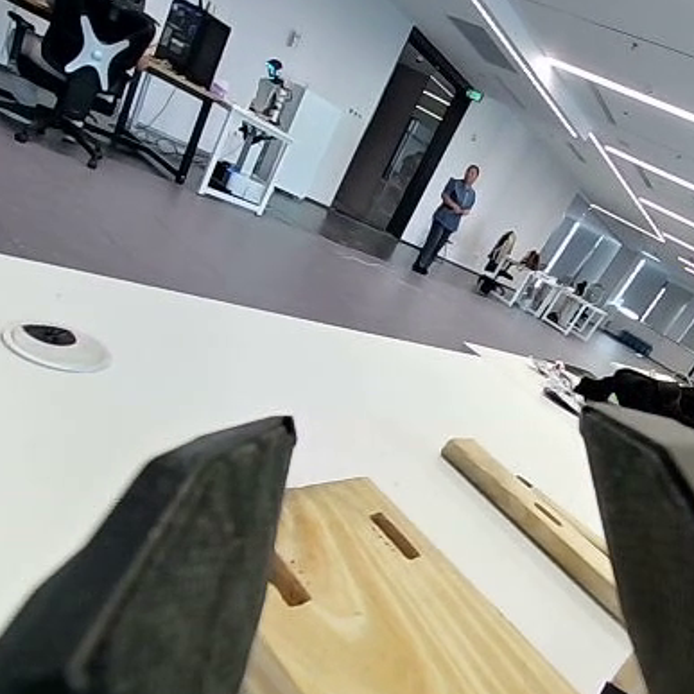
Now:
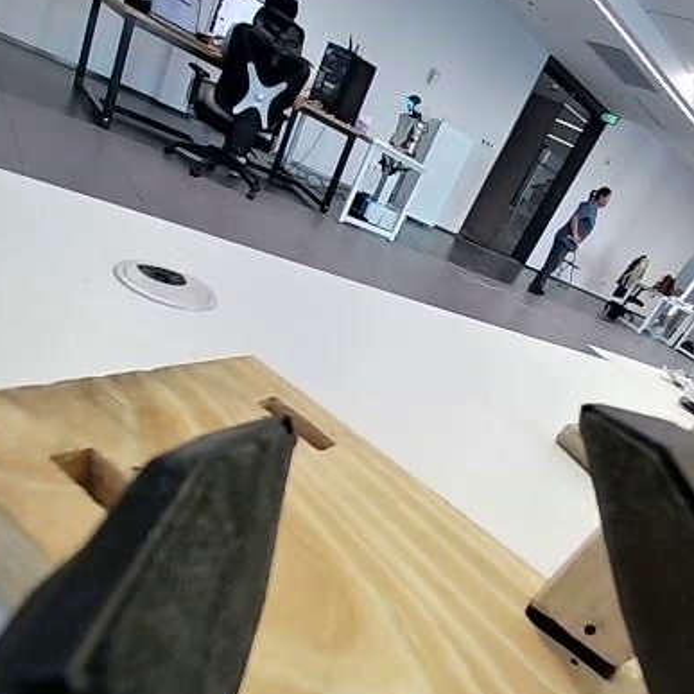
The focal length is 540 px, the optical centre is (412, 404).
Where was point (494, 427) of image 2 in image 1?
[387, 450]
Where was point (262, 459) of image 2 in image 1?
on the gripper
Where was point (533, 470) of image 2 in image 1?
[424, 488]
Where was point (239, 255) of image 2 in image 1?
[120, 291]
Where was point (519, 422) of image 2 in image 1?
[408, 439]
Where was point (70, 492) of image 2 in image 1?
hidden
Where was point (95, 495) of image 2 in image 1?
hidden
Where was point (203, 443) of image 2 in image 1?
on the gripper
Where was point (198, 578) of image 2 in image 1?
on the gripper
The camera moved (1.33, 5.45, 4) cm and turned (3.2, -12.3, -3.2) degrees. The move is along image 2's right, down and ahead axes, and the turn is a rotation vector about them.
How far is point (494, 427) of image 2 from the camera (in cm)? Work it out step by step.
Match in image 1: (387, 450)
Lens distortion: small
Without the rotation = (387, 450) rotated by (-3.2, 12.3, 3.2) degrees = (501, 483)
Disparity in y = 483 - 427 = 56 px
Pixels from centre = 483 - 404 = 79 px
Depth = (focal length * move down - pixels from centre * move ahead) / disparity = (540 * 5.45 - 79 * 4) / 56 = (2943 - 316) / 56 = 2627 / 56 = 46.9 cm
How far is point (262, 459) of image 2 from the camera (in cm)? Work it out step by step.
Match in image 1: it moves with the camera, so can't triangulate
Depth ~ 8.7 cm
